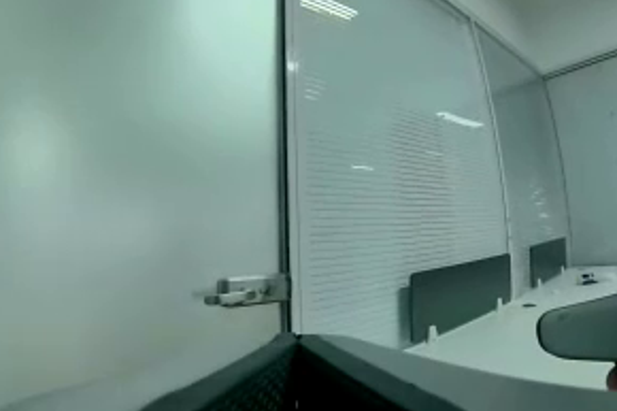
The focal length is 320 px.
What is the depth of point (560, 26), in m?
2.02
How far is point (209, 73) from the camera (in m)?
0.72
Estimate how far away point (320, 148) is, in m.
0.87
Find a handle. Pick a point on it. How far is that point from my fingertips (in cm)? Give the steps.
Where the fingertips would meet: pixel (310, 330), depth ≈ 11.0 cm
Handle: pixel (245, 290), depth ≈ 69.3 cm
Ahead = object depth - fingertip depth = 69.3 - 11.0 = 58.3 cm
Right of the fingertips ≈ -10.3 cm
Down from the fingertips ≈ 18.9 cm
Total distance = sqrt(ahead^2 + right^2 + down^2) = sqrt(58.3^2 + (-10.3)^2 + 18.9^2) = 62.1 cm
